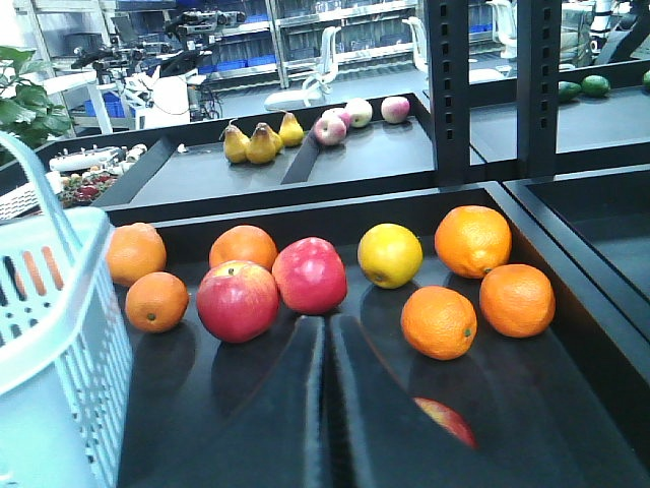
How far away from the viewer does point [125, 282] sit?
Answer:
around 76.0 cm
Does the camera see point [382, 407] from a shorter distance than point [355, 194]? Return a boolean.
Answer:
true
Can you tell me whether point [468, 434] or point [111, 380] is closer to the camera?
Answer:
point [468, 434]
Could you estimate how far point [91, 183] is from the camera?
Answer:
around 122.0 cm
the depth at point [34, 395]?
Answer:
around 28.3 cm
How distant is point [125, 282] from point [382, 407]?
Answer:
around 74.8 cm
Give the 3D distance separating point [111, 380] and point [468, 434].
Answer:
around 28.9 cm
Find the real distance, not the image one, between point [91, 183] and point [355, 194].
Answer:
around 69.3 cm
